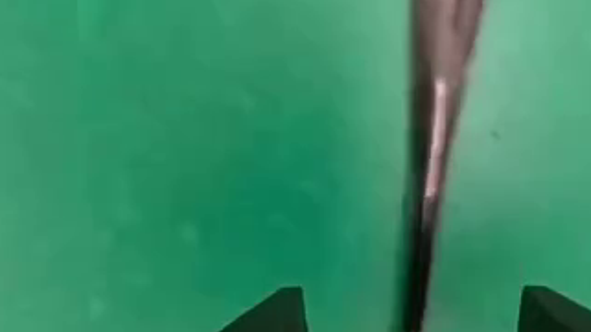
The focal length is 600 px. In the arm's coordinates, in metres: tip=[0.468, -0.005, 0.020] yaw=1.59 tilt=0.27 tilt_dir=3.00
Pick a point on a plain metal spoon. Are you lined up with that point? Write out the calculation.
Plain metal spoon: at (426, 172)
Where the gripper would land: (393, 291)
Offset right in the picture ≈ 0.006 m
Offset up in the picture ≈ 0.026 m
Picture right, in the arm's axes = (cos(yaw), sin(yaw)) = (cos(1.59), sin(1.59)) = (-0.019, 1.000)
Picture up, in the arm's axes = (-sin(yaw), cos(yaw)) = (-1.000, -0.019)
Move = offset right · picture right + offset up · picture up = 0.006 · (-0.019, 1.000) + 0.026 · (-1.000, -0.019) = (-0.026, 0.006) m
New position = tip + move = (0.468, -0.005) + (-0.026, 0.006) = (0.442, 0.001) m
Distance to move = √((-0.026)² + 0.006²) = 0.027 m
Lined up (within 0.02 m)? 0.027 ≥ 0.02, so no
